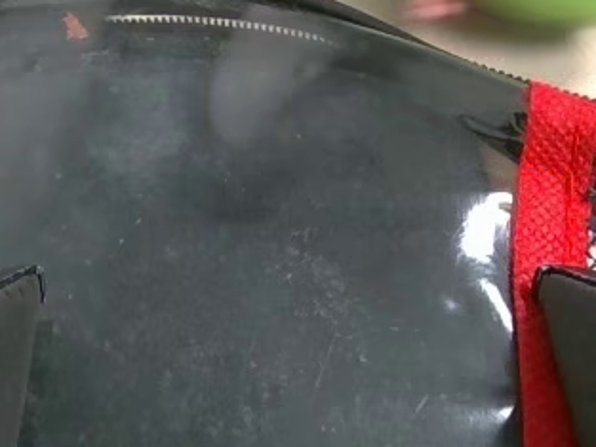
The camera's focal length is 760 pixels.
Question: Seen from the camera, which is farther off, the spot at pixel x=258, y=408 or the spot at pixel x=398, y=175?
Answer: the spot at pixel x=398, y=175

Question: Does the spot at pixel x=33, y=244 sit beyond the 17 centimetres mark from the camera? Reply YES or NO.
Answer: NO

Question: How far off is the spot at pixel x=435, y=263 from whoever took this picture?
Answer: 11.4 centimetres

